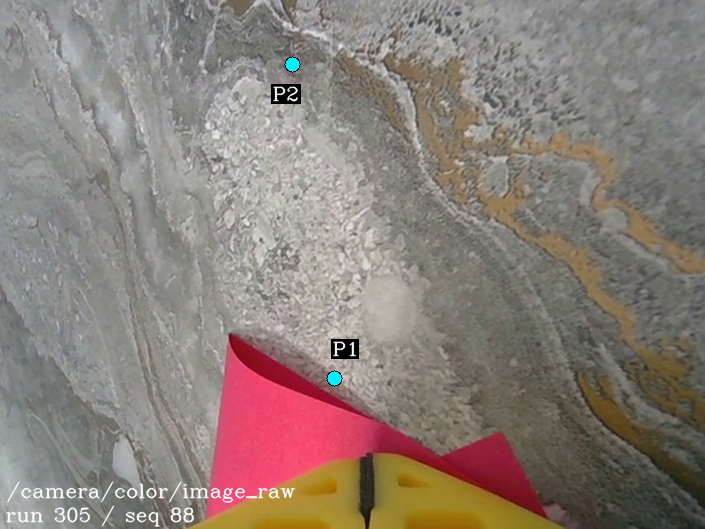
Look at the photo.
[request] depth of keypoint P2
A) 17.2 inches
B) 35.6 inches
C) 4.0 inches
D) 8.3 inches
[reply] C)
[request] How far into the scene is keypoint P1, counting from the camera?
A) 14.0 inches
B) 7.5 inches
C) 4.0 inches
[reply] C)
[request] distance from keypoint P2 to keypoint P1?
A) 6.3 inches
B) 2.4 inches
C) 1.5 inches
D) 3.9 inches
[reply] B)
